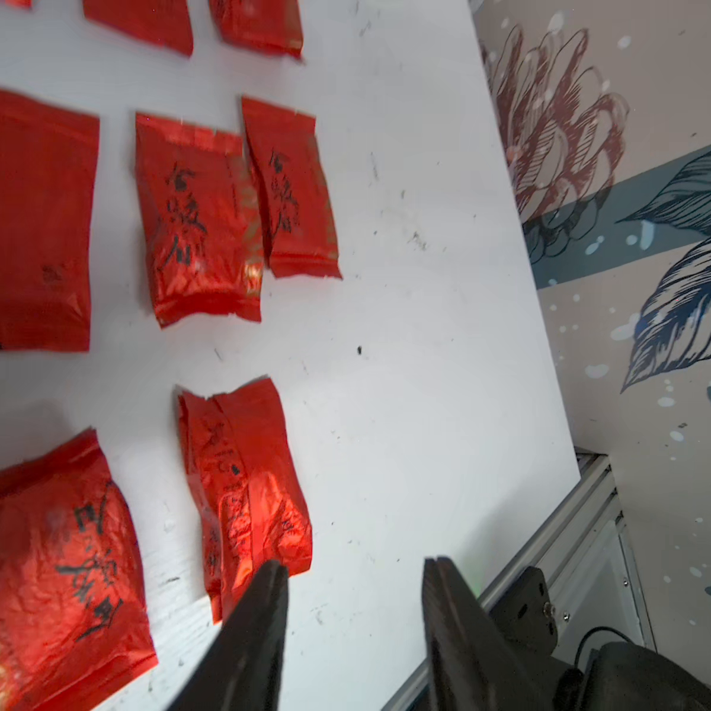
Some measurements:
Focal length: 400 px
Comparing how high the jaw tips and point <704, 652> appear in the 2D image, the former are higher.
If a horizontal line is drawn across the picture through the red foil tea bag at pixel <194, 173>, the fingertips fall below it.
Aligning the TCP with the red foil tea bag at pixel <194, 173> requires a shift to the left.
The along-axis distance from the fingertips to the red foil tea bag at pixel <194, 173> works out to 0.152 meters.
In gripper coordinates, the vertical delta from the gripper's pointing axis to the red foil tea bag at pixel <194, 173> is 0.070 meters up.
